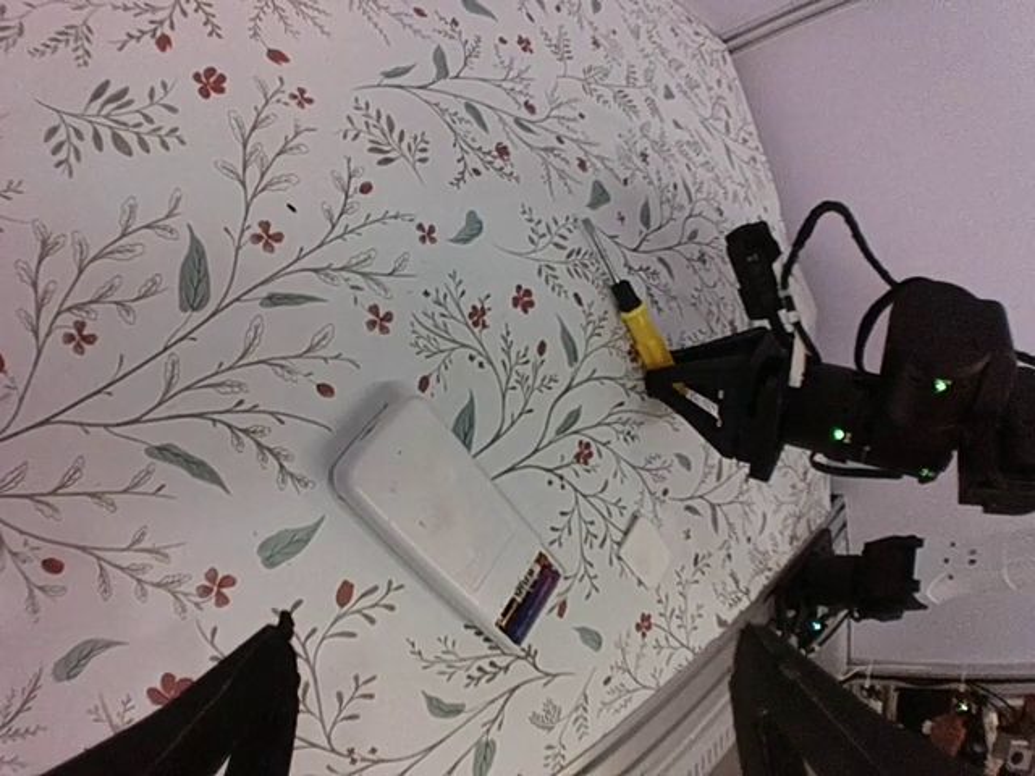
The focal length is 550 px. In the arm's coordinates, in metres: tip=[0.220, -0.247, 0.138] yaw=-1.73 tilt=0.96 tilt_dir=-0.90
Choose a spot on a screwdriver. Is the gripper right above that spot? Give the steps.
Screwdriver: at (634, 314)
Going straight down, the gripper lands at: (271, 568)
Error right in the picture ≈ 0.221 m
Error up in the picture ≈ 0.146 m
Picture right, in the arm's axes = (cos(yaw), sin(yaw)) = (cos(-1.73), sin(-1.73)) = (-0.159, -0.987)
Picture up, in the arm's axes = (-sin(yaw), cos(yaw)) = (0.987, -0.159)
Move = error right × picture right + error up × picture up = 0.221 × (-0.159, -0.987) + 0.146 × (0.987, -0.159) = (0.109, -0.241) m
Goal = tip + move = (0.220, -0.247) + (0.109, -0.241) = (0.329, -0.488) m
Length of the move = √(0.109² + (-0.241)²) = 0.265 m
Lined up (within 0.02 m)? 0.265 ≥ 0.02, so no
